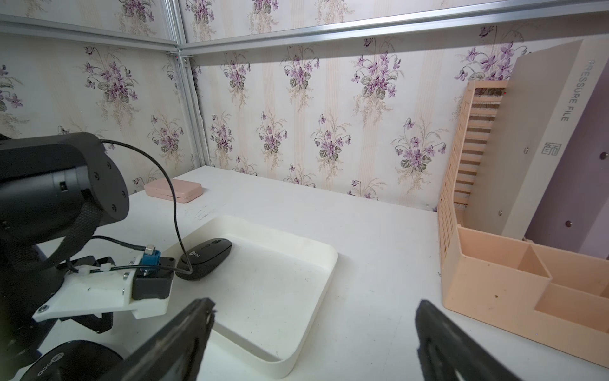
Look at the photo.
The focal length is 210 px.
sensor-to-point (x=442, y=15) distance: 16.0 inches
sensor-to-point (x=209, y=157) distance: 34.6 inches
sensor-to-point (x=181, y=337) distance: 3.2 inches
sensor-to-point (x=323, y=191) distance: 25.4 inches
